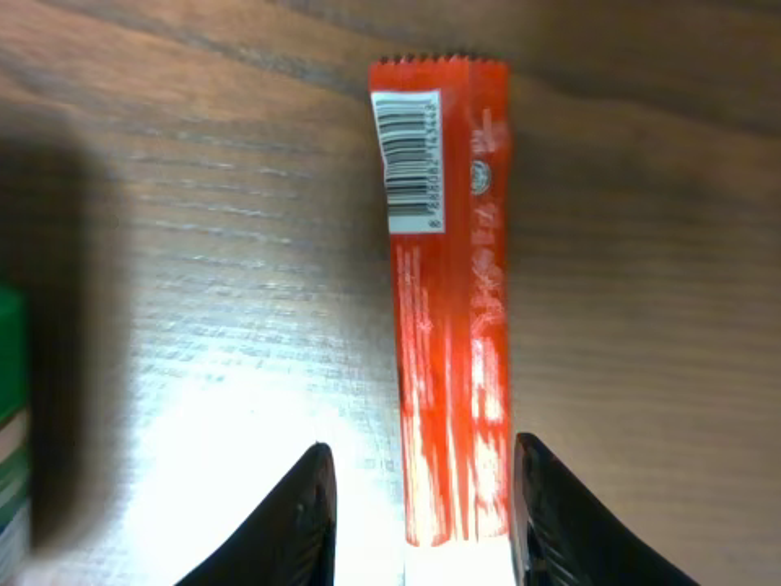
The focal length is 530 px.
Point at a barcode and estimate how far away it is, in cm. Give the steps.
Location: (407, 113)
Edge pixels: (405, 93), (412, 231)
Size in pixels = √((412 − 405)² + (231 − 93)²) = 138 px
True size ≈ 3.2 cm
Depth = focal length × true size / size in pixels = 530 × 3.2 / 138 = 12.3 cm
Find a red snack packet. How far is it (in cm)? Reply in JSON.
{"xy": [440, 95], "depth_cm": 12.3}
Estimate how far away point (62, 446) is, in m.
0.14
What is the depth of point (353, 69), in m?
0.13
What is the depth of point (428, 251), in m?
0.13
